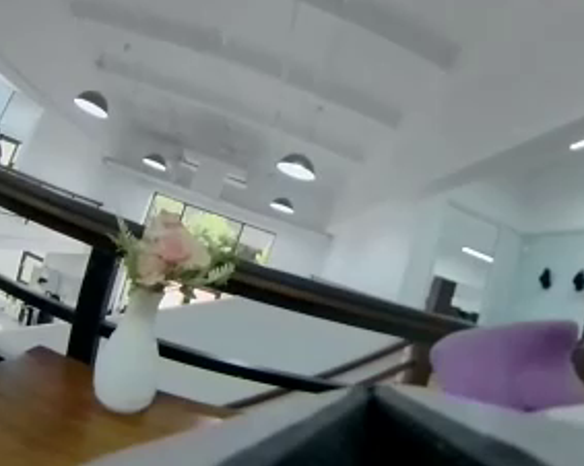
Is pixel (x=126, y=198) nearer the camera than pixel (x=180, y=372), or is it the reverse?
pixel (x=180, y=372)

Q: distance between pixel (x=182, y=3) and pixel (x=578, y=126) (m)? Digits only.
4.9

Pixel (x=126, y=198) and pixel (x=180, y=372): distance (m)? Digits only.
5.8

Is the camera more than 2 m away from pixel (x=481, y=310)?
yes

